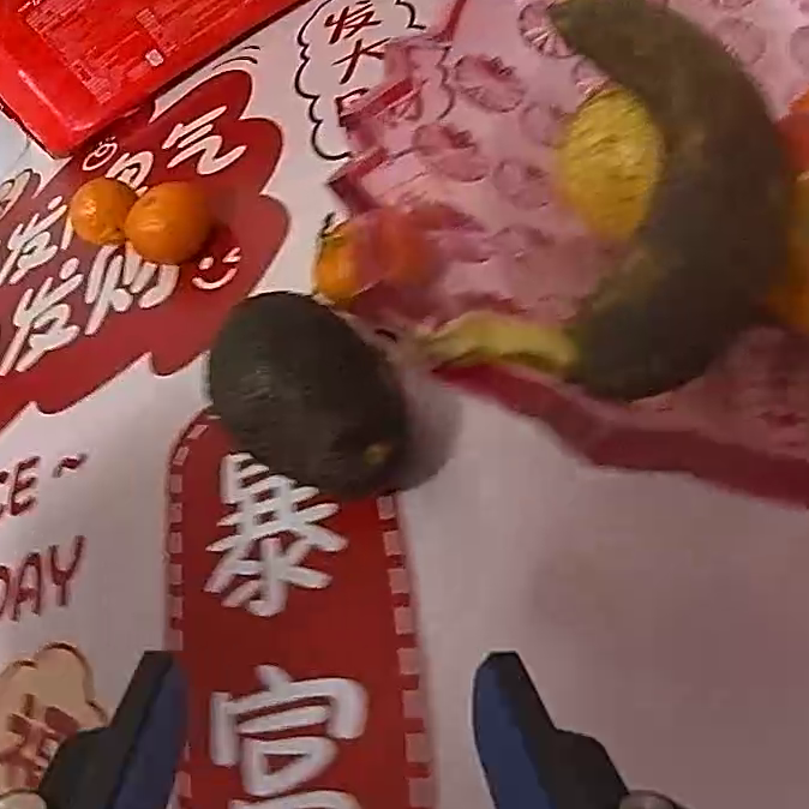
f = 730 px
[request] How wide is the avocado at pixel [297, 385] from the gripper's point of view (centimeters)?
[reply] 5.2 cm
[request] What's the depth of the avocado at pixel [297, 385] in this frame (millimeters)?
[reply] 225 mm
